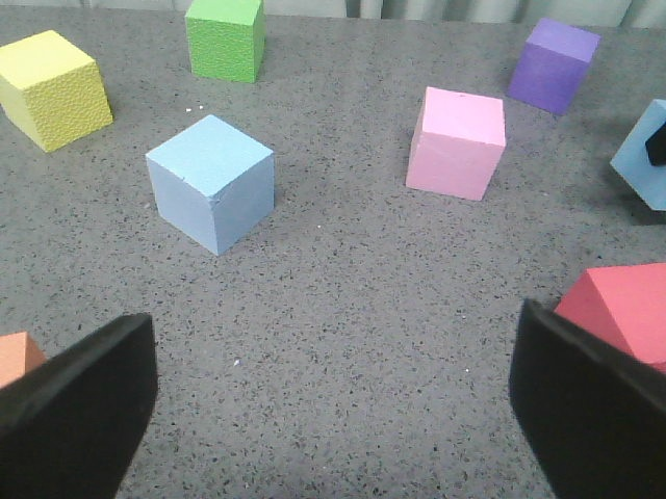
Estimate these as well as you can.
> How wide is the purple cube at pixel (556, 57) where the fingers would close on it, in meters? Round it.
roughly 0.06 meters
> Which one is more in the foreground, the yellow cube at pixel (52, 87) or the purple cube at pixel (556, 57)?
The yellow cube is nearer the lens.
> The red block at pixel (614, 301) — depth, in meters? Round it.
It's about 0.29 meters away.
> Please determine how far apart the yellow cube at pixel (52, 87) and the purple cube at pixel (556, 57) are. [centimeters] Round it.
About 43 centimeters.
